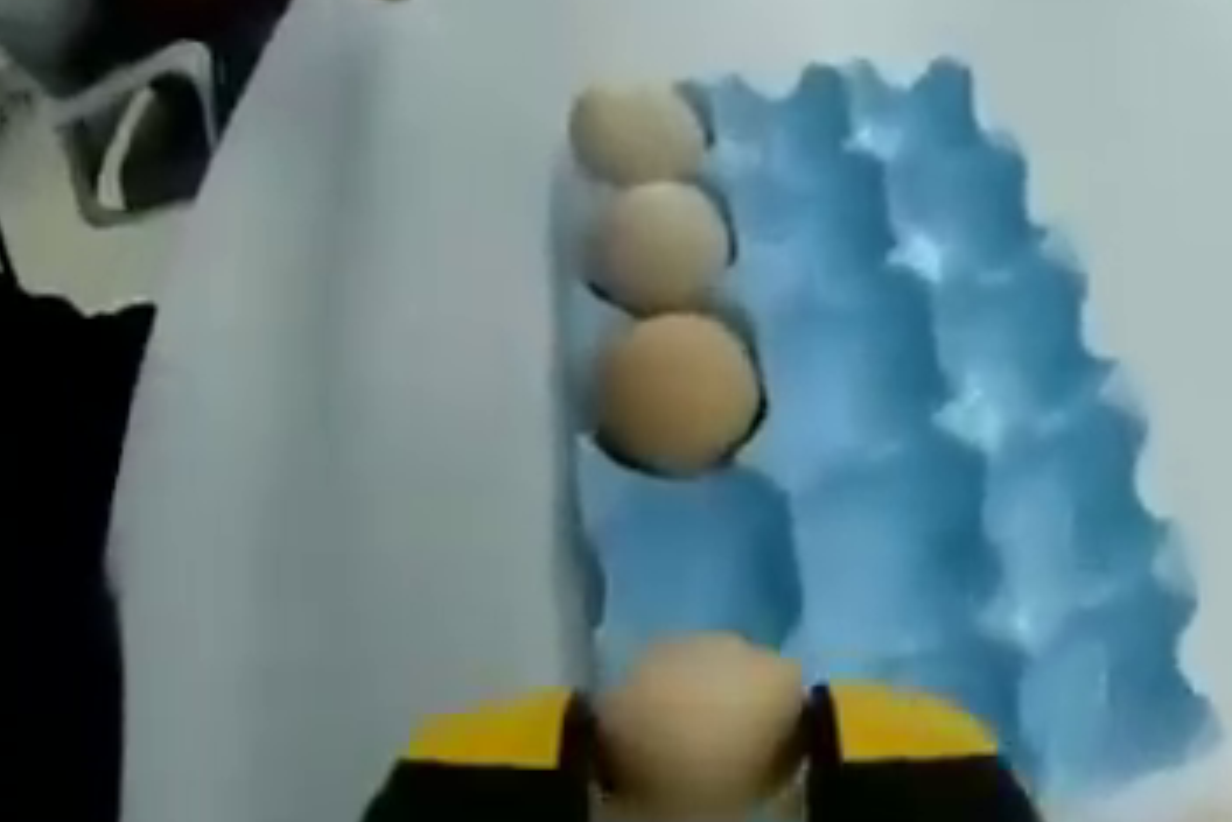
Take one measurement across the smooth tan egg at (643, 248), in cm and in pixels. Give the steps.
True size ≈ 3.8 cm
Edges: (589, 248), (729, 248)
Apparent size = 729 − 589 = 140 px
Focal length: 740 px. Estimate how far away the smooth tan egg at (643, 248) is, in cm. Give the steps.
Distance = focal length × true size / apparent size = 740 × 3.8 / 140 = 20.1 cm
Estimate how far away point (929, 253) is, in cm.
19.3
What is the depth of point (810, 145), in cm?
23.6
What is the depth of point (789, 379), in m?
0.183
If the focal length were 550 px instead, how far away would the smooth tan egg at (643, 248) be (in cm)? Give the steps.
Distance = focal length × true size / apparent size = 550 × 3.8 / 140 = 14.9 cm
